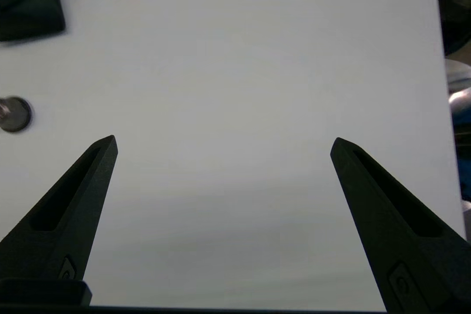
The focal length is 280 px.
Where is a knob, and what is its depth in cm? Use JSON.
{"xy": [8, 114], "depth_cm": 24.6}
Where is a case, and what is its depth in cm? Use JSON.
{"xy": [18, 19], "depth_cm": 25.3}
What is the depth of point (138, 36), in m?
0.286
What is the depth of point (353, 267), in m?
0.281
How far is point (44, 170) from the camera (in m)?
0.272
